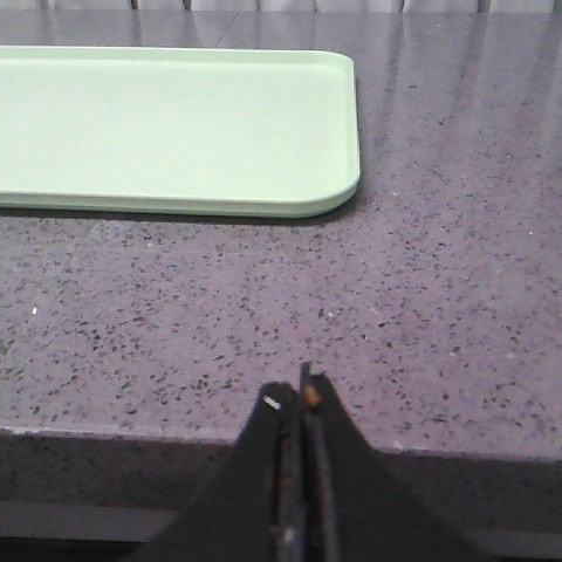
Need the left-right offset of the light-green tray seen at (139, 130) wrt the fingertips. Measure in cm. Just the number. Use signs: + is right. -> -10
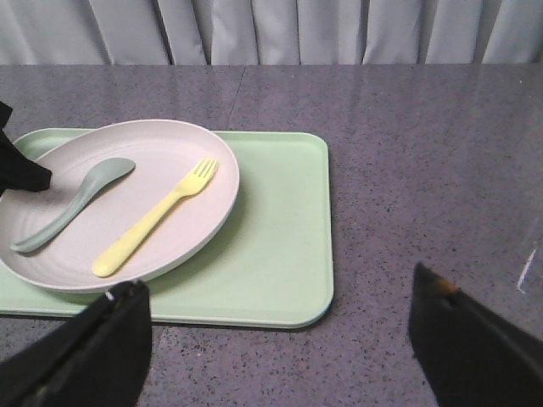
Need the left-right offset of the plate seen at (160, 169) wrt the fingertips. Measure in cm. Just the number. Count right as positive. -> -13
